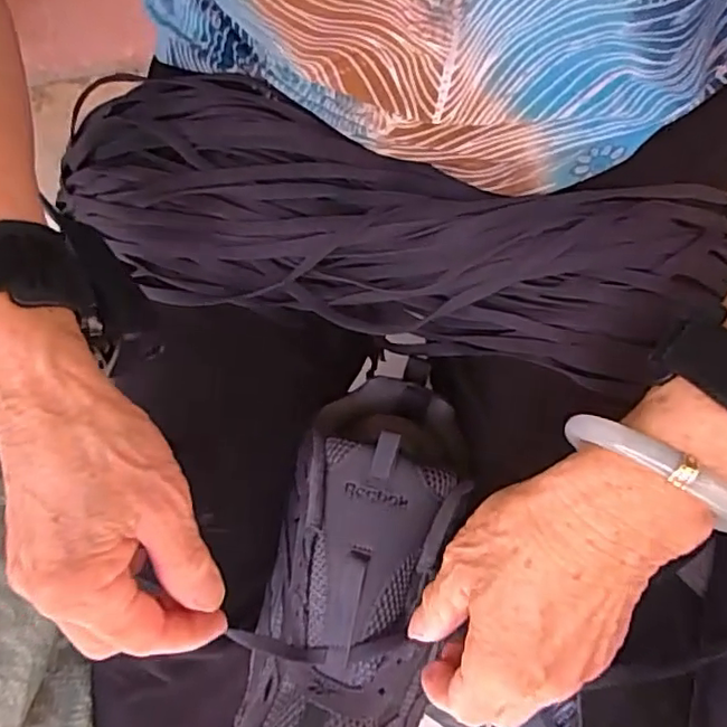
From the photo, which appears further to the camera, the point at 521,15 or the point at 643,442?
the point at 521,15

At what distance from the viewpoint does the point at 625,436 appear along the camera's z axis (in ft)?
0.71

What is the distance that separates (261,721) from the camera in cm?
33.9

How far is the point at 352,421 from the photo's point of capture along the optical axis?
0.41m

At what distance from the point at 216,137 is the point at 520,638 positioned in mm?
269

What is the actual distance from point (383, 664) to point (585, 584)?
0.458 feet

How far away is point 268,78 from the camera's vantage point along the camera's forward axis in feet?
1.09

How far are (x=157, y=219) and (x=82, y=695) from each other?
15.16 inches

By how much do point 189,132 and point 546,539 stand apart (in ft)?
0.83

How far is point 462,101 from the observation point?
29.7 cm

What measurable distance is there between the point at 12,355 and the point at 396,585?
21.1 centimetres

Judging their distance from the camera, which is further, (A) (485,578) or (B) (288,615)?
(B) (288,615)

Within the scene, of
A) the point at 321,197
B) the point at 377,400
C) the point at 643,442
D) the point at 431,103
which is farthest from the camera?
the point at 377,400

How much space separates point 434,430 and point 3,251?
25.6 centimetres

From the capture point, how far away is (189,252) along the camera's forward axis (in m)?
0.34

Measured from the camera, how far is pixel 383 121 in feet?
1.04

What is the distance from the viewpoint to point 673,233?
1.040ft

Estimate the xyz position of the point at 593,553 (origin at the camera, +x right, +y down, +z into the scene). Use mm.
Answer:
(80, 66, 225)

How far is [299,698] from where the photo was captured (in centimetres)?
32.8

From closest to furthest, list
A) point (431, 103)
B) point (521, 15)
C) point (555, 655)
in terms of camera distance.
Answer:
point (555, 655) < point (521, 15) < point (431, 103)

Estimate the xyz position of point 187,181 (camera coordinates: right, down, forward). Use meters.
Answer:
(-0.089, -0.092, 0.320)

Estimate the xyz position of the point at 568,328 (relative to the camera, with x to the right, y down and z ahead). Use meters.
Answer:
(0.106, -0.018, 0.333)

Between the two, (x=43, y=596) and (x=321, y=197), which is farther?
(x=321, y=197)
